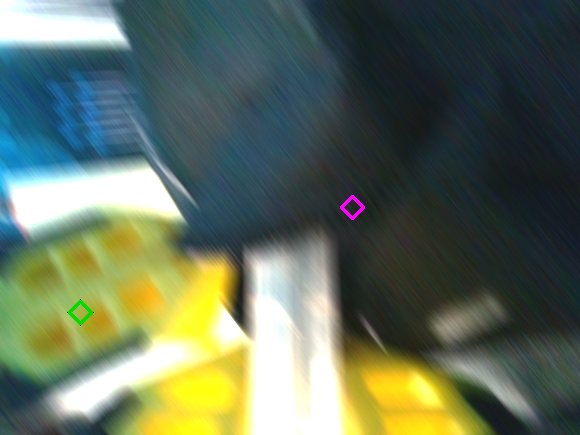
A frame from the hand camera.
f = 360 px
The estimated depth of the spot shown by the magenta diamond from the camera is 3 inches.
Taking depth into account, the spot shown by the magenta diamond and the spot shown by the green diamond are 3 inches apart.
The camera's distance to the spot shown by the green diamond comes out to 4 inches.
